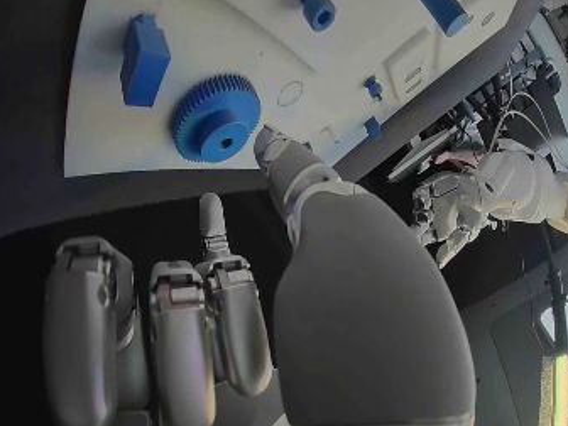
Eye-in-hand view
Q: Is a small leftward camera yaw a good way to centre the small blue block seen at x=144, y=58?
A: yes
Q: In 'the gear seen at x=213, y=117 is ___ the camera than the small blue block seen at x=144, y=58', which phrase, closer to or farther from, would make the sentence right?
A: farther from
